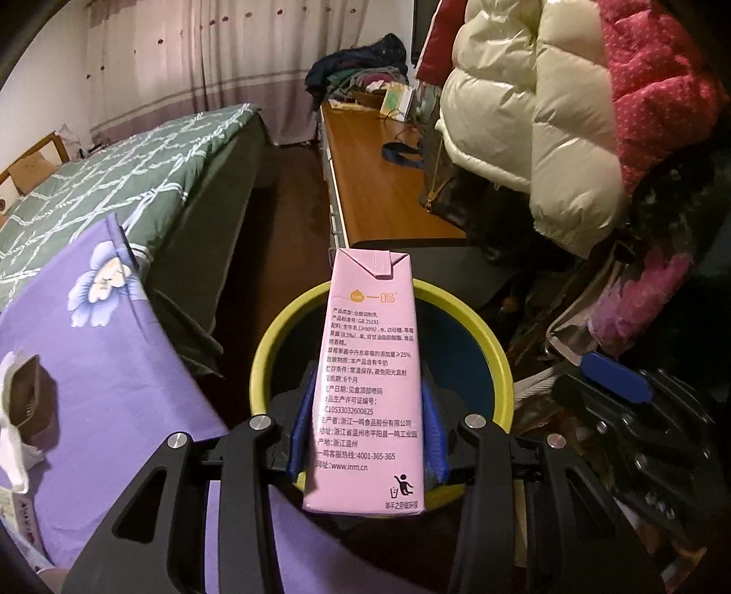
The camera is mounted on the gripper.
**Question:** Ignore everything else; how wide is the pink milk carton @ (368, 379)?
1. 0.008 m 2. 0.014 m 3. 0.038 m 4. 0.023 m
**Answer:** 3. 0.038 m

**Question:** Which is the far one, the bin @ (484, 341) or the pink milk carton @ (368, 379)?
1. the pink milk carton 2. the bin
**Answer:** 2. the bin

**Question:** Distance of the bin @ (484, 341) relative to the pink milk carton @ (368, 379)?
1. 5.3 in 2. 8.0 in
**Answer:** 2. 8.0 in

